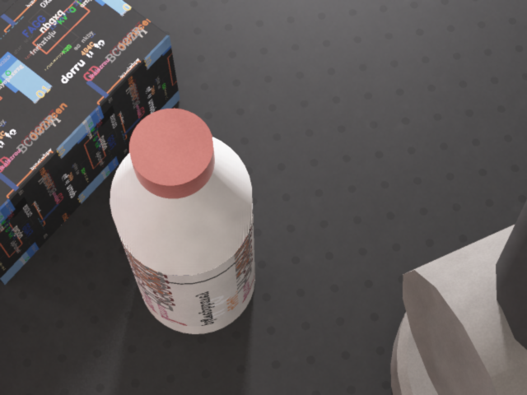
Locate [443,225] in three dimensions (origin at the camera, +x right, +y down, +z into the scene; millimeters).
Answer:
(89, 14, 557)

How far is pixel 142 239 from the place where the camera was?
1.414 ft

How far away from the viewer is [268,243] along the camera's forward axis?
1.818ft

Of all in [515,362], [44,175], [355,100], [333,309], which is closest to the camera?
[515,362]

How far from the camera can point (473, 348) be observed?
1.285 feet

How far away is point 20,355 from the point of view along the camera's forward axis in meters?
0.534

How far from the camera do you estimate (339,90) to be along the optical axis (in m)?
0.584

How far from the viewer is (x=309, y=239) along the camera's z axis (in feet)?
1.821

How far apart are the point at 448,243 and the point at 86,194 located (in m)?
0.181

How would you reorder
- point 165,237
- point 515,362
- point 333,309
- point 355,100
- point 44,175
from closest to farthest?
point 515,362, point 165,237, point 44,175, point 333,309, point 355,100

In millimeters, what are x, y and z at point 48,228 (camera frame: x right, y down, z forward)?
(-105, 15, 547)

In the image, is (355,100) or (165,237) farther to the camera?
(355,100)

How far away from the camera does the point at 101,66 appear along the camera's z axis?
0.513m

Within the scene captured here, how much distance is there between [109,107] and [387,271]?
0.512 feet

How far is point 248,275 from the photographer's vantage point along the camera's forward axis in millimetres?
504

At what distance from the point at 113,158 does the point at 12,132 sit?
0.068 m

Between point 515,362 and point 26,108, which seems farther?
point 26,108

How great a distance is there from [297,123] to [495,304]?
20.7 cm

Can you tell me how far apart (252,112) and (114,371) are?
0.493 ft

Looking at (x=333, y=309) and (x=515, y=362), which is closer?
(x=515, y=362)

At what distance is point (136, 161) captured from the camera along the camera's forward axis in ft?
1.303

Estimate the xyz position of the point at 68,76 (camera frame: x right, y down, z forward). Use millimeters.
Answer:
(-89, -55, 511)

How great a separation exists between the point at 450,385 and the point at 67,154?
19.9 cm
